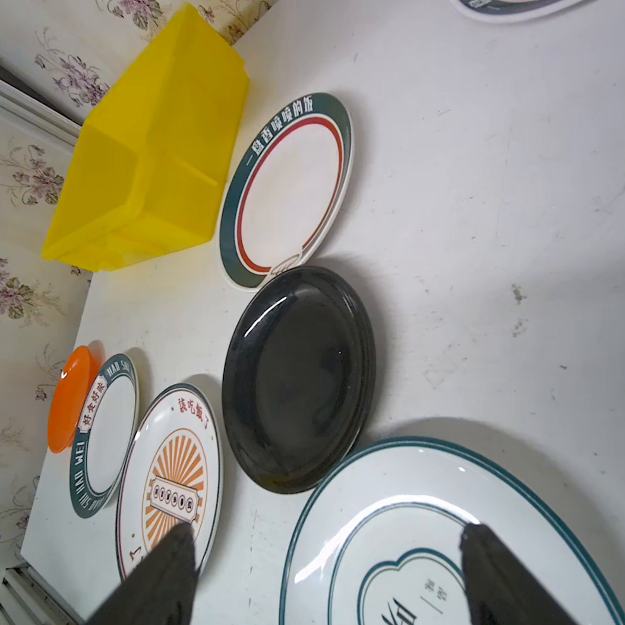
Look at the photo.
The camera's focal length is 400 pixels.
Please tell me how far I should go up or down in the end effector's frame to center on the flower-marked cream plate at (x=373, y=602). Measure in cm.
The gripper should go 14.5 centimetres down.

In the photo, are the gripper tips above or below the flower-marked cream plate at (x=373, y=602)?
In the photo, the gripper tips are above the flower-marked cream plate at (x=373, y=602).

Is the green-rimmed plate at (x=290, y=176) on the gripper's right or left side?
For the green-rimmed plate at (x=290, y=176), it's left.

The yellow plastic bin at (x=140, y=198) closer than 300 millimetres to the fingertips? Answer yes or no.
no

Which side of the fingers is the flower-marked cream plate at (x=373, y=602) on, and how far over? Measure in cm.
Estimate: 2.9 centimetres to the right.

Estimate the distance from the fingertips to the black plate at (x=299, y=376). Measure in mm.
Around 209 millimetres, I'd say.

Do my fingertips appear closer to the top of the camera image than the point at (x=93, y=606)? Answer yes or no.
Yes.

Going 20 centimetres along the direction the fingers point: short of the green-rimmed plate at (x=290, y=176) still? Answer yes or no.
yes

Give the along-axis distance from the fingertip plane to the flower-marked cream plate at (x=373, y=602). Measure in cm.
6.9 centimetres in the pointing direction.

